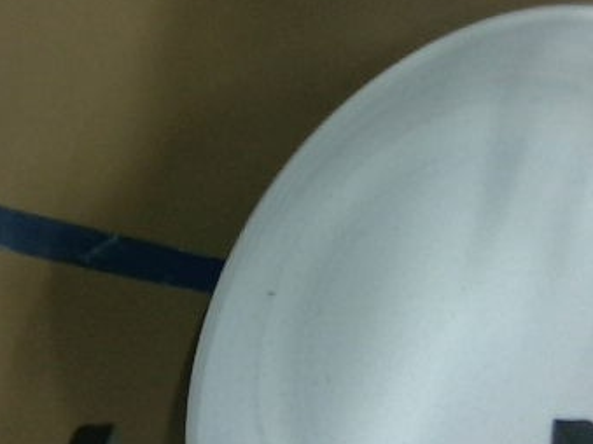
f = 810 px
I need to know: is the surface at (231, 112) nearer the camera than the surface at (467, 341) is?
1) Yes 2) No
1
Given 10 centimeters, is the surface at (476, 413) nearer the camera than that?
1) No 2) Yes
1
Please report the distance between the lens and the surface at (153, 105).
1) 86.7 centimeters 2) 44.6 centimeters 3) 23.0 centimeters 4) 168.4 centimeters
3
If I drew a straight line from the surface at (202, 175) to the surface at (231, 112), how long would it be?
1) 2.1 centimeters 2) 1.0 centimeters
1
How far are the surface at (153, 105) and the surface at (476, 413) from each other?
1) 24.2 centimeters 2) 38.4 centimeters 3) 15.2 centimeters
3
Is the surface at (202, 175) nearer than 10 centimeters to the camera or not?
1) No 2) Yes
1
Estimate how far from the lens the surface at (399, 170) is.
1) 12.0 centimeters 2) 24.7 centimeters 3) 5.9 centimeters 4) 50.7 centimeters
2
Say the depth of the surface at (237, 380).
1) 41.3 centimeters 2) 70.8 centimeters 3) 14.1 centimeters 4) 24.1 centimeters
4
